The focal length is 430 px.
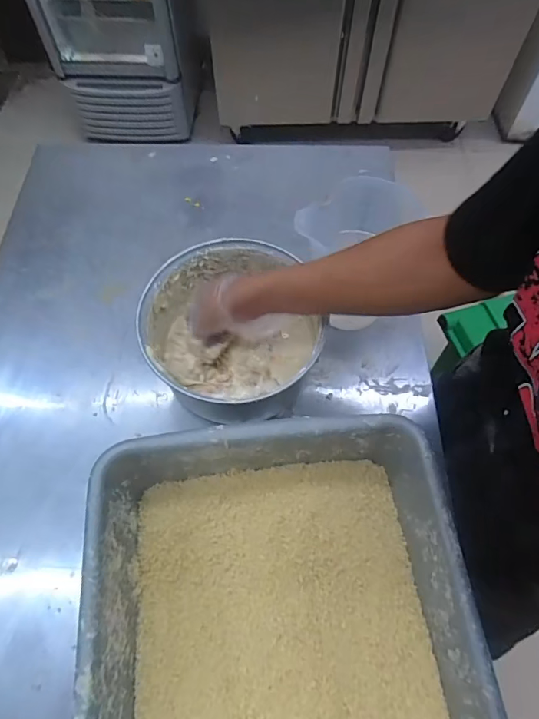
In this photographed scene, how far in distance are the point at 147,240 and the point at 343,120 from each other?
63.97 inches

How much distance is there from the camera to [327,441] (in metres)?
0.462

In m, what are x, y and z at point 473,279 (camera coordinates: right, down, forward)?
(0.175, -0.068, 0.373)

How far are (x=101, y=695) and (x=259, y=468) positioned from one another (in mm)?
242

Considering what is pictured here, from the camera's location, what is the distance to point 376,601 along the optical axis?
1.470 ft

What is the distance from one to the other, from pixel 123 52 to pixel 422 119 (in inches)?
55.59

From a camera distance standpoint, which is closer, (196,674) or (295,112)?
(196,674)

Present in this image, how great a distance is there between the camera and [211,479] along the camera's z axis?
0.497 metres

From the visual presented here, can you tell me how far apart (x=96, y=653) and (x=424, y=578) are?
1.011 ft

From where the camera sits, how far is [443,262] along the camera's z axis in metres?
0.385

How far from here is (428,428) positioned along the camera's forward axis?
23.49 inches

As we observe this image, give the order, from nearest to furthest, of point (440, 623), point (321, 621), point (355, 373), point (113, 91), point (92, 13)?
point (440, 623)
point (321, 621)
point (355, 373)
point (92, 13)
point (113, 91)

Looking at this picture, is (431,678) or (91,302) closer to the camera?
(431,678)

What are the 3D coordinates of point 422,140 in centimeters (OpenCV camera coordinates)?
(75.9, -108.7, 215.5)

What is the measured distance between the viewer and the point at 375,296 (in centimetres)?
42.3

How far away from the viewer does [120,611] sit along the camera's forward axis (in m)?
0.410

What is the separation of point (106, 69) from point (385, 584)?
2.295m

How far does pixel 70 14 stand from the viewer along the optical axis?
183.4 cm

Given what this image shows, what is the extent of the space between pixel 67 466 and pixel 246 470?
271mm

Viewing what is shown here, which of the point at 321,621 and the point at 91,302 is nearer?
the point at 321,621

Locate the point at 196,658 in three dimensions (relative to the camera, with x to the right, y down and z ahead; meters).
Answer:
(-0.073, 0.303, 0.440)

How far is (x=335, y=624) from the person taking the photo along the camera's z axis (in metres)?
0.446

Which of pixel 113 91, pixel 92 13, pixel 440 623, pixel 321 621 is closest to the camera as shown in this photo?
pixel 440 623
